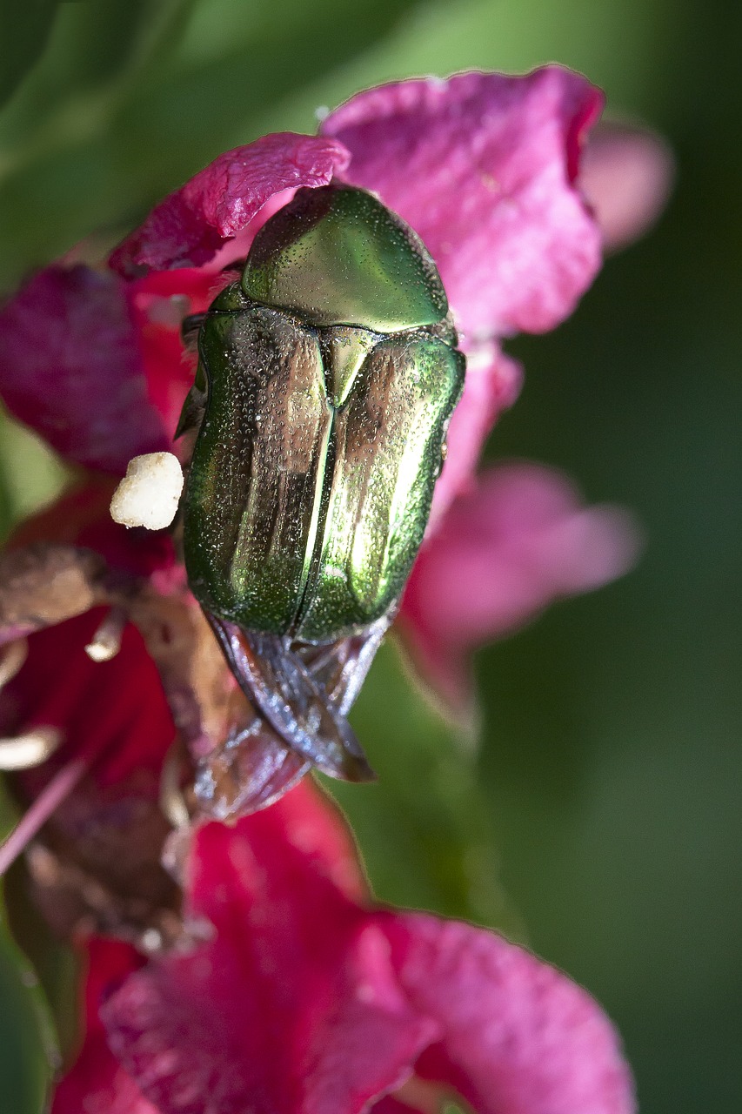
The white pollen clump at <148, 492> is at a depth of 3 inches.
